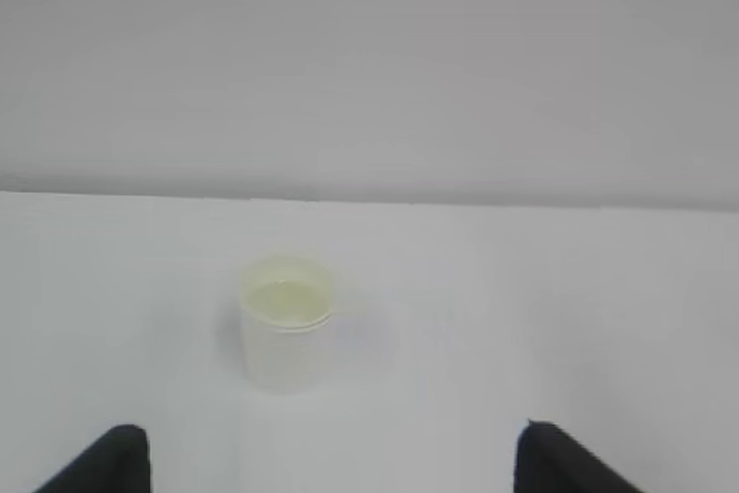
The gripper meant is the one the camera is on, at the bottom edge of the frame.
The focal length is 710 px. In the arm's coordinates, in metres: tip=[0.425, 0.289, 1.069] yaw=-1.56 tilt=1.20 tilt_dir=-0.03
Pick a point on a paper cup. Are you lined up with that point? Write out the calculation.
Paper cup: at (287, 323)
Going straight down, the gripper lands: below the picture
Offset right in the picture ≈ 0.002 m
Offset up in the picture ≈ 0.259 m
Picture right, in the arm's axes = (cos(yaw), sin(yaw)) = (cos(-1.56), sin(-1.56)) = (0.011, -1.000)
Picture up, in the arm's axes = (-sin(yaw), cos(yaw)) = (1.000, 0.011)
Move = offset right · picture right + offset up · picture up = 0.002 · (0.011, -1.000) + 0.259 · (1.000, 0.011) = (0.259, 0.001) m
New position = tip + move = (0.425, 0.289) + (0.259, 0.001) = (0.684, 0.290) m
Distance to move = √(0.259² + 0.001²) = 0.259 m
Lined up (within 0.02 m)? 0.259 ≥ 0.02, so no
